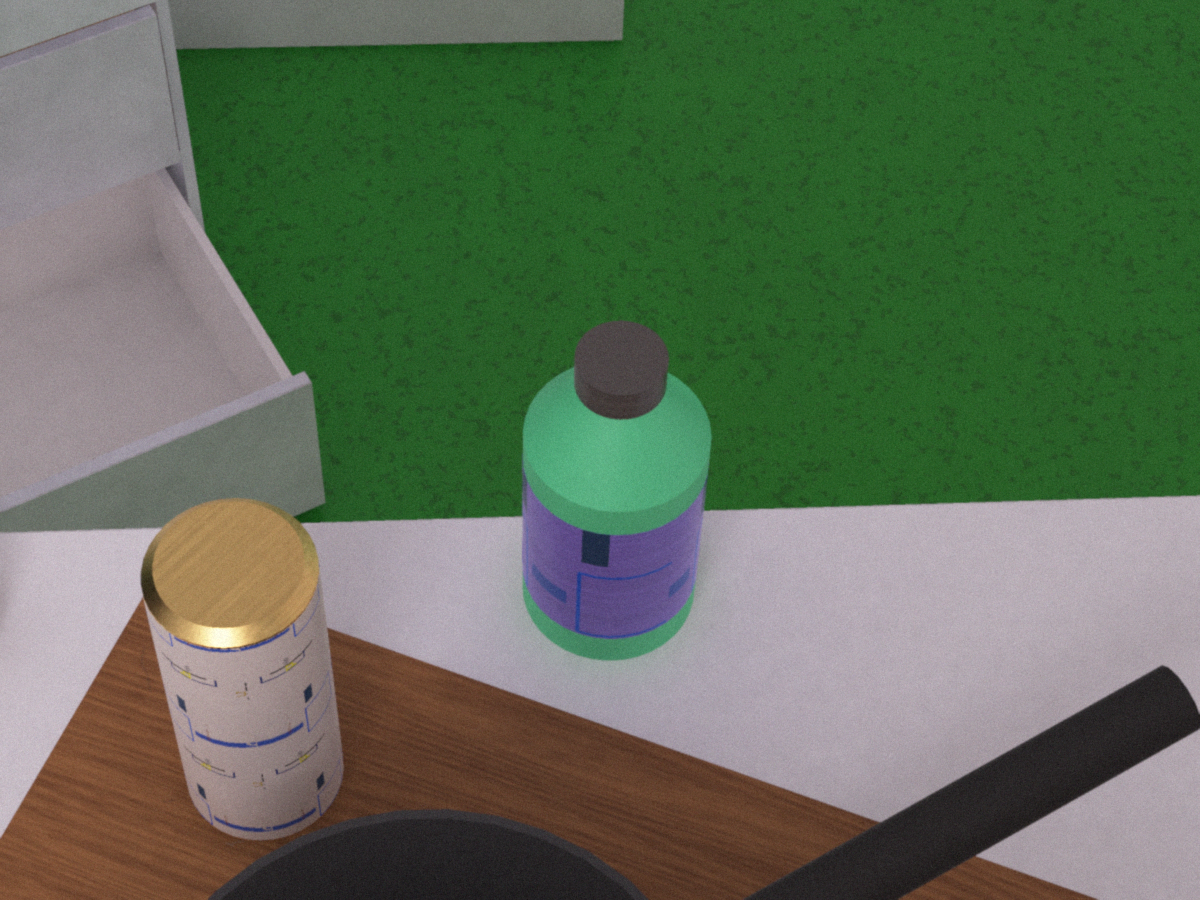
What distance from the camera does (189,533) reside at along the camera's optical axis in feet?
2.368

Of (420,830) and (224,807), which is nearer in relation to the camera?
(420,830)

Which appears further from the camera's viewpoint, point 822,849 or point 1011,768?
point 822,849

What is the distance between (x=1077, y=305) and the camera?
6.516 ft

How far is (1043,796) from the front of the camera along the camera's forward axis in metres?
0.703

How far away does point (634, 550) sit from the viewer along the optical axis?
0.799m

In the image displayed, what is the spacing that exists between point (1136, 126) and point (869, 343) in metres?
0.352

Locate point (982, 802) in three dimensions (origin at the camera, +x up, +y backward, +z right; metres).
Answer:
(-0.103, -0.701, 0.111)

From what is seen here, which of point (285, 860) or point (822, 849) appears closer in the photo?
point (285, 860)

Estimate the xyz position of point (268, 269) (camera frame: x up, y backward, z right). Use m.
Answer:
(0.149, -1.984, -0.273)

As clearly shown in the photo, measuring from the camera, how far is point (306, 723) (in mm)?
759

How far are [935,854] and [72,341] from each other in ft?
4.404

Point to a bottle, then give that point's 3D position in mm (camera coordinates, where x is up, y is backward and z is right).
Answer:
(613, 497), at (-15, -778, 4)

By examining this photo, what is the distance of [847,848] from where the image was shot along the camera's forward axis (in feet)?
2.301

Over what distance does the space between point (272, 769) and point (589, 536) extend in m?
0.128

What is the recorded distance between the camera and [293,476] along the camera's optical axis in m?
1.789

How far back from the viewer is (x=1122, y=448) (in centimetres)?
190.2

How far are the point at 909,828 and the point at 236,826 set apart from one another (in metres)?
0.233
